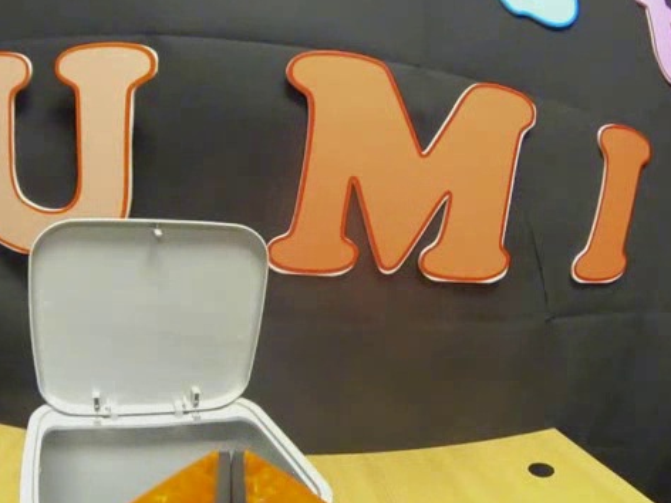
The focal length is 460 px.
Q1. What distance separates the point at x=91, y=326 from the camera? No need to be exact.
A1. about 34 cm

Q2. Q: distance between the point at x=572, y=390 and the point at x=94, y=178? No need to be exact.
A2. about 95 cm

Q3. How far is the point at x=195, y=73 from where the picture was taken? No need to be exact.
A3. about 49 cm

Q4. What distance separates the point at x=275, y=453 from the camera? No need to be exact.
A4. about 37 cm

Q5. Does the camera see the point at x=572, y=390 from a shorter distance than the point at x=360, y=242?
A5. no

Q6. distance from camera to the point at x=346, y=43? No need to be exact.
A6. about 54 cm

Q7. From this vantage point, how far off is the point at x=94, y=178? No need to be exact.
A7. about 49 cm

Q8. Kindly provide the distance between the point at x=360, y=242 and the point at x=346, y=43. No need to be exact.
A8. about 30 cm

